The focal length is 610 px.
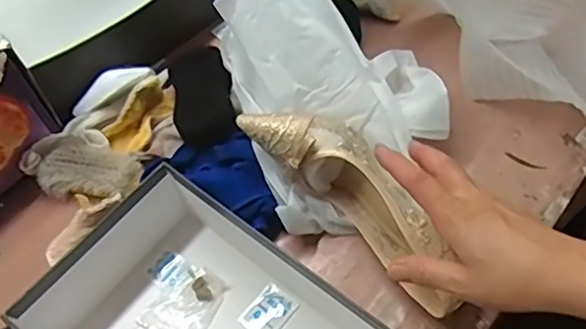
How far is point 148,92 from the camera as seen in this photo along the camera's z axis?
2.119 ft

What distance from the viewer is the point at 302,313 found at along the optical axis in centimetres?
54.3

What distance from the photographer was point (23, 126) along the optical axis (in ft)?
1.987

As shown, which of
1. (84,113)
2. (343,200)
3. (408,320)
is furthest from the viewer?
(84,113)

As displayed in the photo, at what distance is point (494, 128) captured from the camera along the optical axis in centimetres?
63.1

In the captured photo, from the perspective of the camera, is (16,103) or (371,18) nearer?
(16,103)

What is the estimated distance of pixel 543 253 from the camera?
14.78 inches

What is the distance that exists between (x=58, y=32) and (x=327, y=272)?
60.7cm

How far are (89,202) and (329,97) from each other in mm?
251

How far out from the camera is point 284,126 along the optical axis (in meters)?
0.546

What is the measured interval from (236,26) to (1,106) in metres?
0.232

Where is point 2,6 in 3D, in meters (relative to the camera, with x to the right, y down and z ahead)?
(-0.419, -0.228, 0.887)

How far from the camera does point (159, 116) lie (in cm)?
66.3

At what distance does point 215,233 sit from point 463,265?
0.878 ft

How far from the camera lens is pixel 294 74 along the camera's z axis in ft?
1.966

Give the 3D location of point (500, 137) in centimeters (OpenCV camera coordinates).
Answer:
(21.4, -2.8, 62.6)

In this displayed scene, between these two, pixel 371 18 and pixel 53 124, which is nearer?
pixel 53 124

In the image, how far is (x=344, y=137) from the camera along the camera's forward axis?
0.546 meters

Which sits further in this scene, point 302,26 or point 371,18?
point 371,18

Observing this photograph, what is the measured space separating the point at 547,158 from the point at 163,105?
40.3cm

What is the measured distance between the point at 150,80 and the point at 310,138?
20.8 cm

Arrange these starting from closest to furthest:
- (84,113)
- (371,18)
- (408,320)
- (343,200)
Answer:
(408,320) < (343,200) < (84,113) < (371,18)

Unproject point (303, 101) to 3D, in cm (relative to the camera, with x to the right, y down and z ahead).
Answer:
(1.0, -6.2, 59.9)
